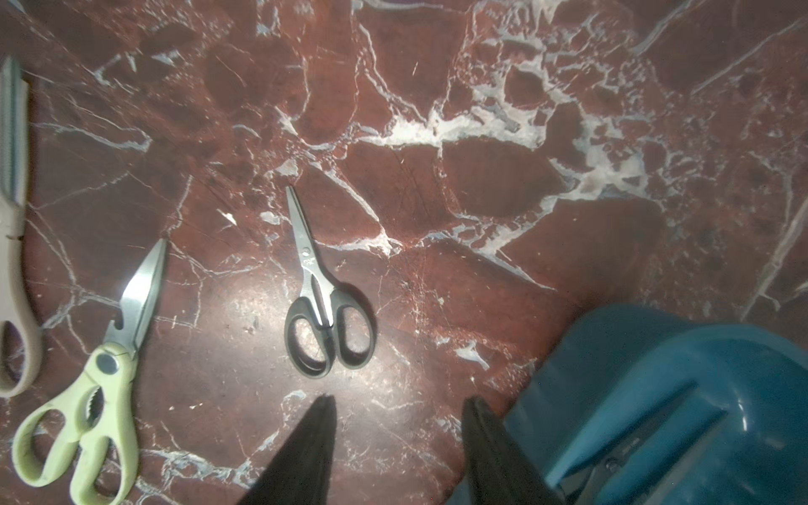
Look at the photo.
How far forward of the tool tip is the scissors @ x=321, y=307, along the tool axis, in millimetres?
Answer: 85 millimetres
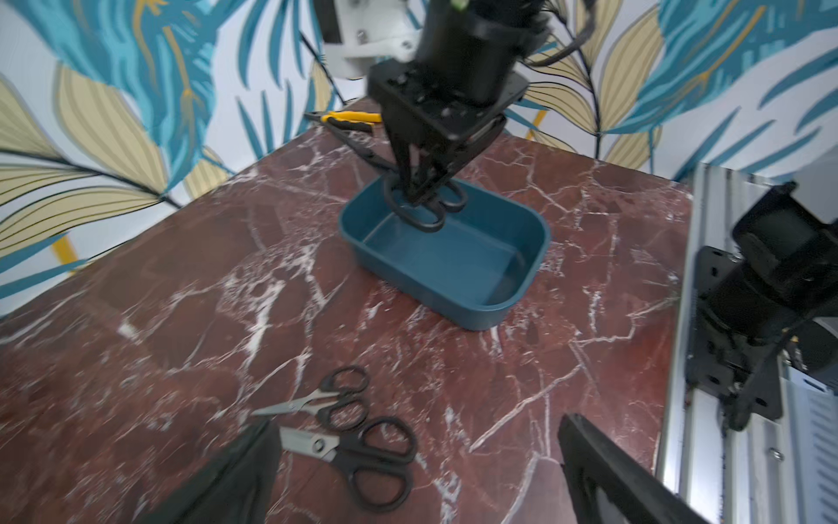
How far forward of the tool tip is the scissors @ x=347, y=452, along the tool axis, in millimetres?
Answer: 102 millimetres
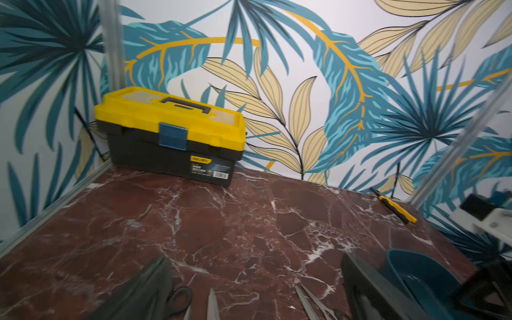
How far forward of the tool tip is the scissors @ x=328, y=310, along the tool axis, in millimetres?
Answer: 115 millimetres
